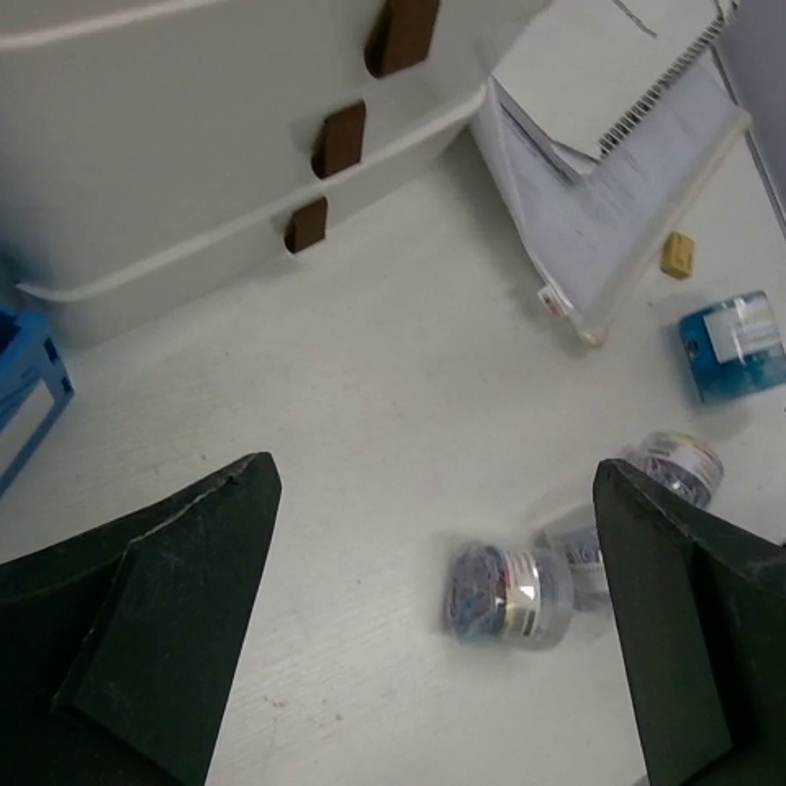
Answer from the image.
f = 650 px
Input: To push the small tan block at (677, 257) off the farther of the photo's left and right edges, which side of it do I poke, left or right?
Options: left | right
Output: right
Input: If the wrist camera were remounted upside down, on which side of the gripper would the small tan block at (677, 257) show up in its photos, right or left?
Options: left | right
Output: left
